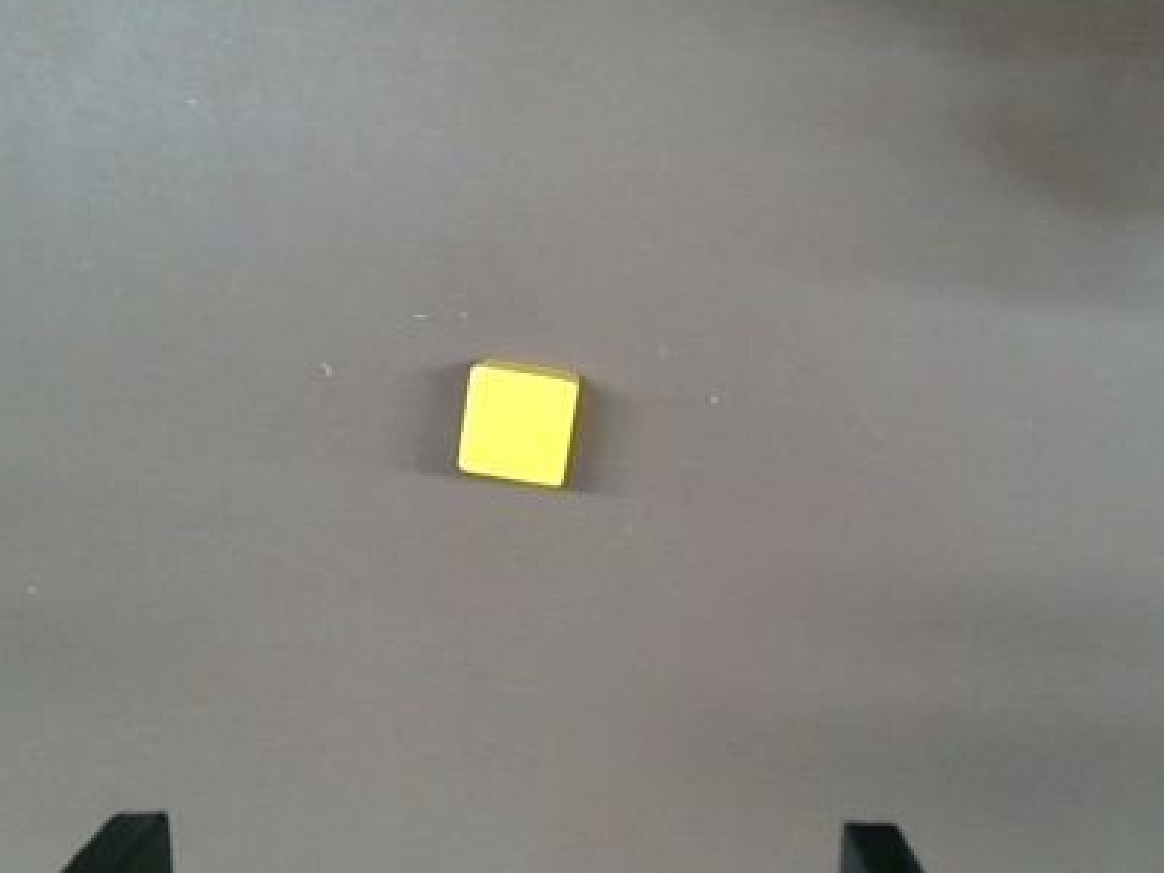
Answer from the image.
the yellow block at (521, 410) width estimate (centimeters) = 4.8
